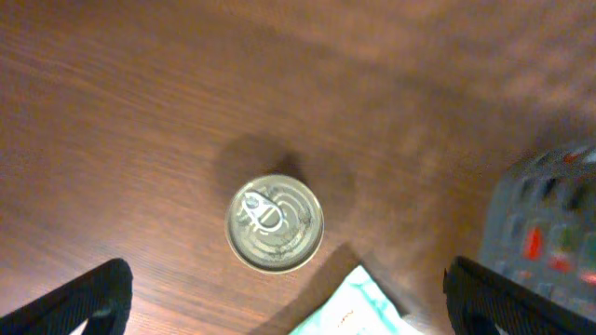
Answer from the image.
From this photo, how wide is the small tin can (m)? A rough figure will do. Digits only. 0.08
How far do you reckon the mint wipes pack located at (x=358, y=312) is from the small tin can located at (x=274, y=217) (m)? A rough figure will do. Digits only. 0.10
